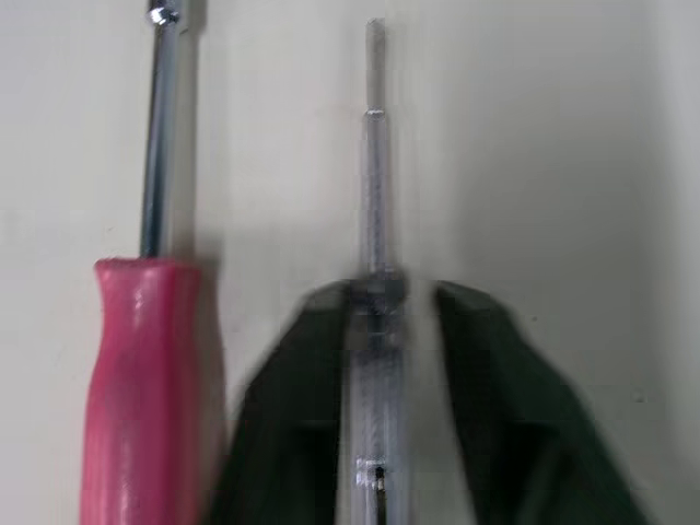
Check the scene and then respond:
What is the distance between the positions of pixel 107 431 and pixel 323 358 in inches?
1.99

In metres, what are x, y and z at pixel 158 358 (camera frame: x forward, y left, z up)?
(0.091, 0.041, -0.021)

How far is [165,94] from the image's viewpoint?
0.340 feet

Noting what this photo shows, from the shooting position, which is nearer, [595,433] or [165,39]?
[595,433]

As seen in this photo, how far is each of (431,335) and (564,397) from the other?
38 mm

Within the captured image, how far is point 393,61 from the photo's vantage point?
0.104 meters

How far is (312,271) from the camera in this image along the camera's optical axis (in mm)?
102

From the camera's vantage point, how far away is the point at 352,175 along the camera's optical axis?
0.339 ft

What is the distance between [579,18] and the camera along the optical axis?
10.3 cm

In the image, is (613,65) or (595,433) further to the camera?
(613,65)

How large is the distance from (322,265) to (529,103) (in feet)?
0.206

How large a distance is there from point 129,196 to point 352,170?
0.053m

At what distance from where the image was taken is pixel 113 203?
10.2 centimetres

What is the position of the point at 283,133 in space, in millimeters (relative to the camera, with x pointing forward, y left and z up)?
(104, 16, 30)

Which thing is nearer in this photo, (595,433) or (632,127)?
(595,433)

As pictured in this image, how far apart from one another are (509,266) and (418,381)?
0.034 meters

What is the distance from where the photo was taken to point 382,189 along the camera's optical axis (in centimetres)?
10.3

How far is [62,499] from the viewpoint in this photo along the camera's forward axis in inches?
3.86

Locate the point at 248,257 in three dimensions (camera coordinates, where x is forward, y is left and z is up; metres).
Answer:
(0.103, 0.024, 0.001)

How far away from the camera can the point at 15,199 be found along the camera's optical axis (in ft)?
0.335

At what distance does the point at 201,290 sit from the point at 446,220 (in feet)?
0.197
